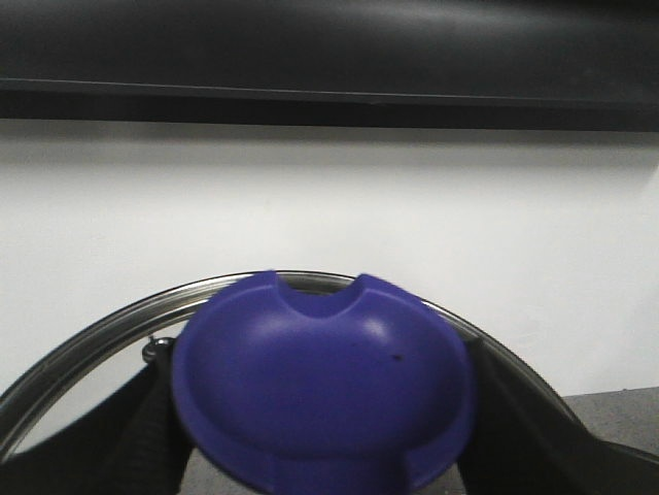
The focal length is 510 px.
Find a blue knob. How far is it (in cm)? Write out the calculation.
Position in the image: (342, 392)
Edges: (173, 383), (474, 383)
Size in pixels = 474 - 173 = 301 px
Real size ≈ 6.0 cm
Distance = focal length * real size / size in pixels = 510 * 6.0 / 301 = 10.2 cm
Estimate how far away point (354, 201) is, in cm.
42.1
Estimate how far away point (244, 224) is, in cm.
40.6
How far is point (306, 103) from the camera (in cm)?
31.4
